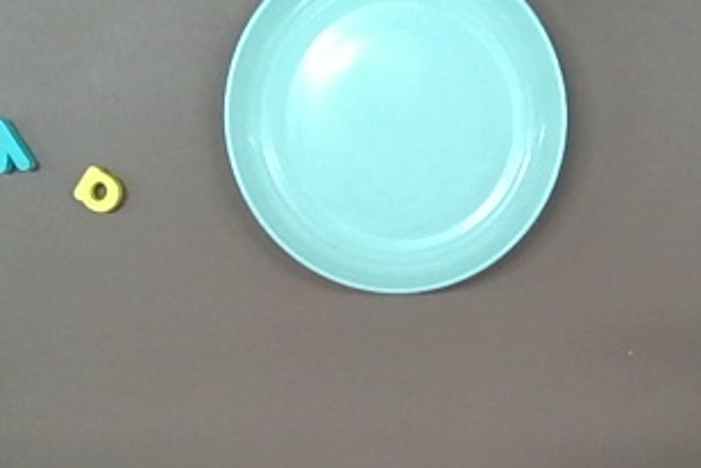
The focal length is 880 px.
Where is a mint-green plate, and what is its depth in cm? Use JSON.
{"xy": [393, 94], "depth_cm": 52.4}
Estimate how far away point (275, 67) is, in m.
0.515
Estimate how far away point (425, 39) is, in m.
0.514
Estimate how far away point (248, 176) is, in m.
0.522
